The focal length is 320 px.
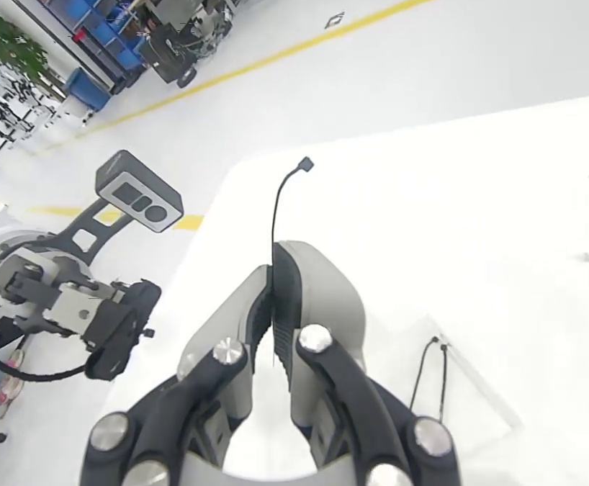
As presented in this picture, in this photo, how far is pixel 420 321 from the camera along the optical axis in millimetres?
306

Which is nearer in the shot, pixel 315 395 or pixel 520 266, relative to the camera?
pixel 315 395

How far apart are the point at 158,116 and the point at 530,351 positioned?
11.878 feet

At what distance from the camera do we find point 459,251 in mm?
325

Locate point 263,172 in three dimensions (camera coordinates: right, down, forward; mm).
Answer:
(-58, -124, 584)

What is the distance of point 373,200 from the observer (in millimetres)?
417

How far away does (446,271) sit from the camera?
0.320m

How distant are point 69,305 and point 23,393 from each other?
2.564 m

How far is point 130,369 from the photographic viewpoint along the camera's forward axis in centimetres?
46.8

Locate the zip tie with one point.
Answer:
(305,165)

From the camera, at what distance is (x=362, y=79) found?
177.7 cm

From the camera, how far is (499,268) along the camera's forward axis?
300 millimetres

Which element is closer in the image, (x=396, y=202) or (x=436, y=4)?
(x=396, y=202)

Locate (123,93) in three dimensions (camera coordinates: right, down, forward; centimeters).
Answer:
(-240.2, -205.7, 442.1)

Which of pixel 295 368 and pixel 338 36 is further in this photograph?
pixel 338 36

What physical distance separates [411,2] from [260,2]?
2.014 m

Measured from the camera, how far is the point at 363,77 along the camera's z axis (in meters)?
1.784

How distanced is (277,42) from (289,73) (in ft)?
1.909
